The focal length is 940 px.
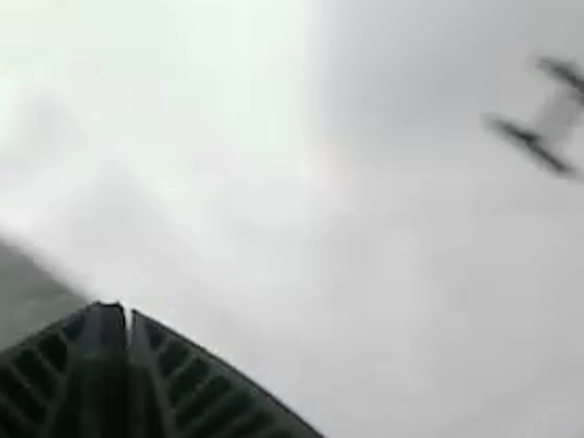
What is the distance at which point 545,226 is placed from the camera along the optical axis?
20.5 cm

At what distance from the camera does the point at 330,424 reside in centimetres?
23.1

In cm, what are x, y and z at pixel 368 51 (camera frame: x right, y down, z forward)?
(1.5, -3.3, 18.5)

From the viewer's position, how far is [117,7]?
0.587 feet

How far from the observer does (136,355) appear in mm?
122

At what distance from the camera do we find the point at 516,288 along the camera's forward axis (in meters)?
0.213

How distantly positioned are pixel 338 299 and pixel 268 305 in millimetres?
16

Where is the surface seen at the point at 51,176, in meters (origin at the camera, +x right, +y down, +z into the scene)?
(-0.051, -0.009, 0.197)

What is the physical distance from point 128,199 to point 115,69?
1.16 inches

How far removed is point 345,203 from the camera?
0.201 m

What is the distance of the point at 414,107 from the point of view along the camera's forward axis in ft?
0.626

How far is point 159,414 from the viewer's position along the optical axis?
4.33 inches

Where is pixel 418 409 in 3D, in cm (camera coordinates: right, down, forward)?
(2.9, 4.5, 22.9)

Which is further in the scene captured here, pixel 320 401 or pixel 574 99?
pixel 320 401

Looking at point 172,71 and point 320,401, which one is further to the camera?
point 320,401

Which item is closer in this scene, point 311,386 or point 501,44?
point 501,44

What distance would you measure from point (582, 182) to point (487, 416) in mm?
63

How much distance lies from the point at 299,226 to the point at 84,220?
0.047 m

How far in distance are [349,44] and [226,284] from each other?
0.201ft

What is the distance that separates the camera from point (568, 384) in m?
0.226

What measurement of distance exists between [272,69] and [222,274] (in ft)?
0.162
